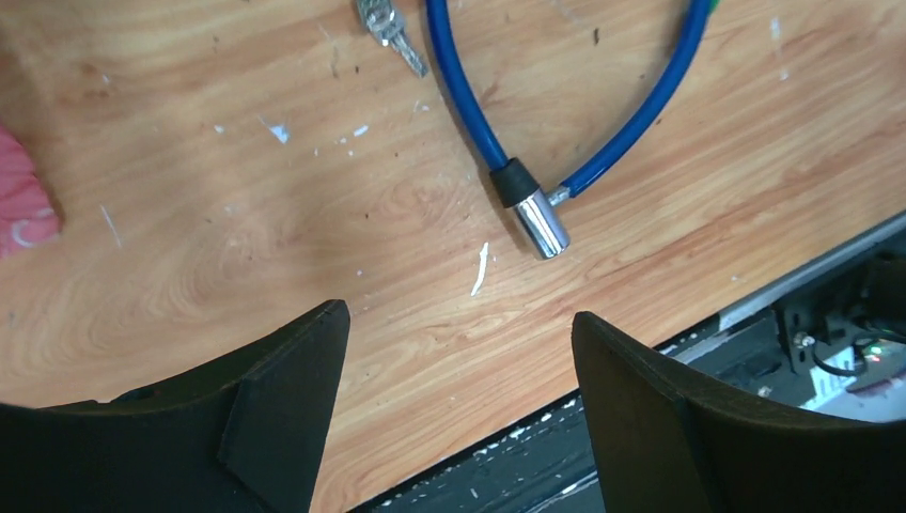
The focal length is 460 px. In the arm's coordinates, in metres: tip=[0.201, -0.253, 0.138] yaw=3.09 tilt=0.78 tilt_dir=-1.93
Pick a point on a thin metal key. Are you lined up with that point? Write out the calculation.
Thin metal key: pixel (375, 21)
Going straight down, the gripper lands at: (398, 263)
Offset right in the image ≈ -0.015 m
Offset up in the image ≈ 0.127 m
Image right, in the arm's axes = (cos(yaw), sin(yaw)) = (cos(3.09), sin(3.09)) = (-0.999, 0.052)
Image up, in the arm's axes = (-sin(yaw), cos(yaw)) = (-0.052, -0.999)
Move = offset right × image right + offset up × image up = -0.015 × (-0.999, 0.052) + 0.127 × (-0.052, -0.999) = (0.008, -0.128) m
New position = tip + move = (0.201, -0.253) + (0.008, -0.128) = (0.209, -0.381) m
Distance to move = √(0.008² + (-0.128)²) = 0.128 m
Lined up (within 0.02 m)? 0.128 ≥ 0.02, so no
